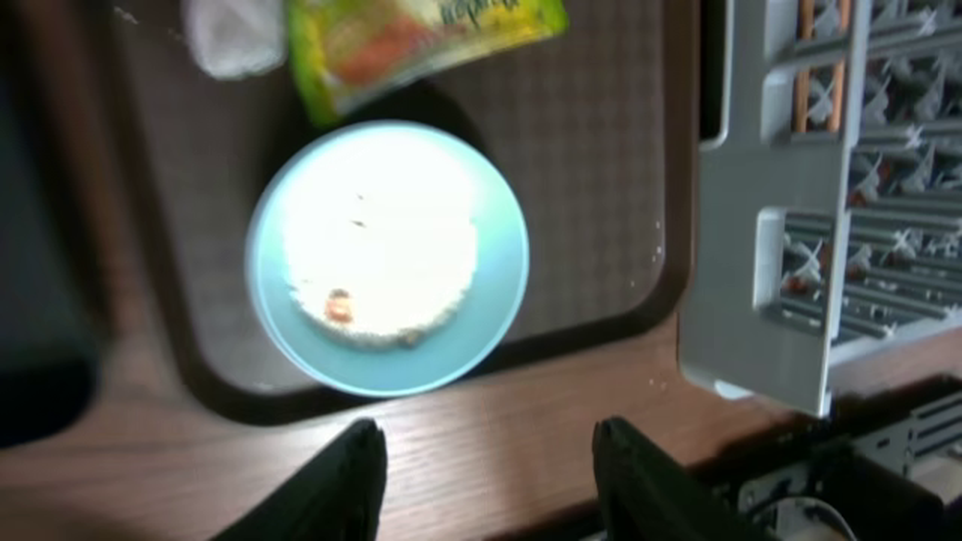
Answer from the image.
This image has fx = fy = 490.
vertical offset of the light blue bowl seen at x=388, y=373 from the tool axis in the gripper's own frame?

0.075 m down.

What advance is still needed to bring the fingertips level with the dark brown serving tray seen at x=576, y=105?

About 0.218 m.

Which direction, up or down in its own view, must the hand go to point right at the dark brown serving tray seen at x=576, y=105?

Up.

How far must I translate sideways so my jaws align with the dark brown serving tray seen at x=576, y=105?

0.052 m to the right.

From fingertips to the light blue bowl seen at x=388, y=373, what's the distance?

About 0.148 m.

